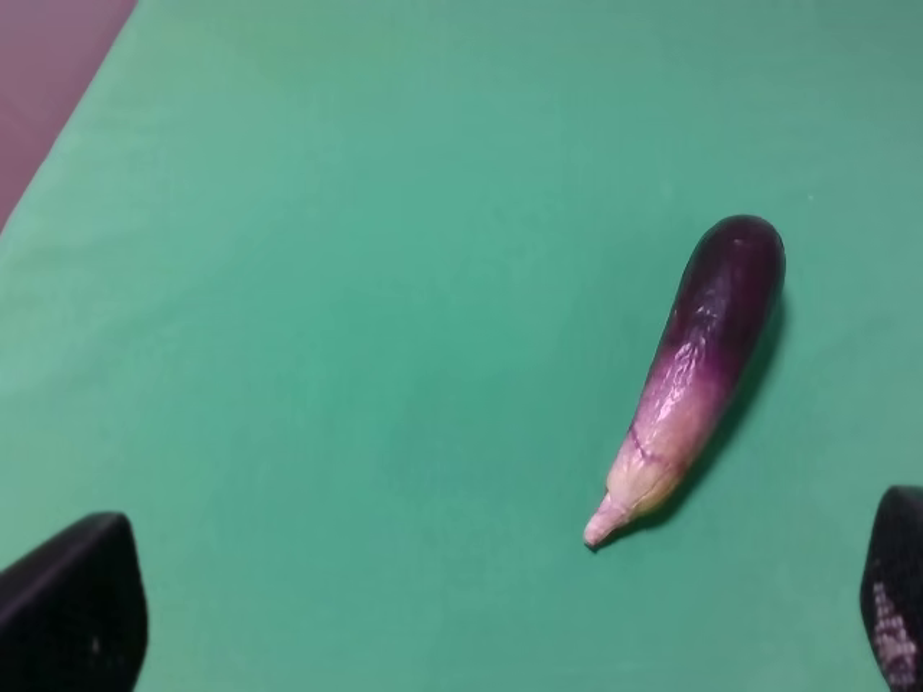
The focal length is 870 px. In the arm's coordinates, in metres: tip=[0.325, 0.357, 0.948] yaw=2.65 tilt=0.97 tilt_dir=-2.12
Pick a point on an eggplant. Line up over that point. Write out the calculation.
Eggplant: pixel (729, 291)
Spot straight below the gripper: below the image
Offset right in the image ~ 0.123 m
Offset up in the image ~ 0.176 m
Image right, in the arm's axes = (cos(yaw), sin(yaw)) = (cos(2.65), sin(2.65)) = (-0.882, 0.472)
Image up, in the arm's axes = (-sin(yaw), cos(yaw)) = (-0.472, -0.882)
Move = offset right * image right + offset up * image up = 0.123 * (-0.882, 0.472) + 0.176 * (-0.472, -0.882) = (-0.192, -0.097) m
Target = tip + move = (0.325, 0.357) + (-0.192, -0.097) = (0.133, 0.260) m
Distance to move = sqrt((-0.192)**2 + (-0.097)**2) = 0.215 m
Lined up already (within 0.02 m)? 0.215 >= 0.02, so no
